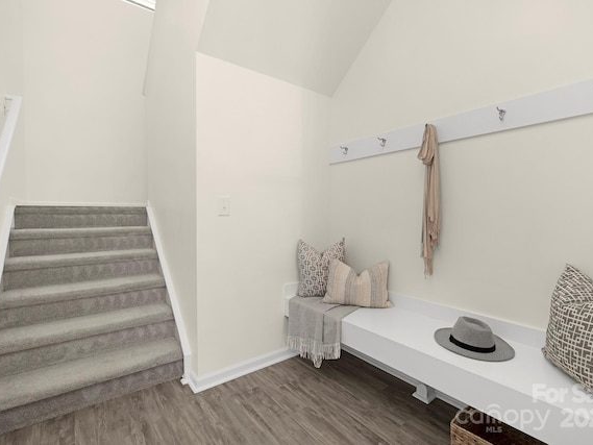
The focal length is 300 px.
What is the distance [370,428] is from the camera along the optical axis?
158cm

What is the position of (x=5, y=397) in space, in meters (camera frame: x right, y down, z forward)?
(-1.46, 0.88, 1.58)

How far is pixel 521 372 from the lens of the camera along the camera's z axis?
124 cm

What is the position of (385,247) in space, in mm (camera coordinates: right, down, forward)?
(649, 183, 2202)

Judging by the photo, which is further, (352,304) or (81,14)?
(81,14)

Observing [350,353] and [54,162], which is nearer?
[350,353]

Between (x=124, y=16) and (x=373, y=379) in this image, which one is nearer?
(x=373, y=379)

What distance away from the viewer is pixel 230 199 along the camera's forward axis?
2.07 m

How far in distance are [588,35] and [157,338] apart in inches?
117

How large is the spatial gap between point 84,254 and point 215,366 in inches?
54.3

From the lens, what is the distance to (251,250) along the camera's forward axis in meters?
2.17

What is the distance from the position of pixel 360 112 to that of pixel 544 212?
4.67 ft

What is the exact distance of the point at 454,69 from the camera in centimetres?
179

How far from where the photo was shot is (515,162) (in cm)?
154

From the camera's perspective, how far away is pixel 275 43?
2057 millimetres

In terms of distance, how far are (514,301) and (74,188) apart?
4014 mm

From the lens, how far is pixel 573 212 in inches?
53.7

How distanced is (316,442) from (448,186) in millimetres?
1582

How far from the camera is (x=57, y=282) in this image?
227 cm

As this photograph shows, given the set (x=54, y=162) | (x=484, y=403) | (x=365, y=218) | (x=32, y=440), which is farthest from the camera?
(x=54, y=162)

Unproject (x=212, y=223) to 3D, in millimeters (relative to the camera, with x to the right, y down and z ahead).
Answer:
(-544, 7, 1994)

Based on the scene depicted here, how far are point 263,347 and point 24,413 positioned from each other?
1.32 metres

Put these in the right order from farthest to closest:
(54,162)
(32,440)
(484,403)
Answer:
(54,162)
(32,440)
(484,403)
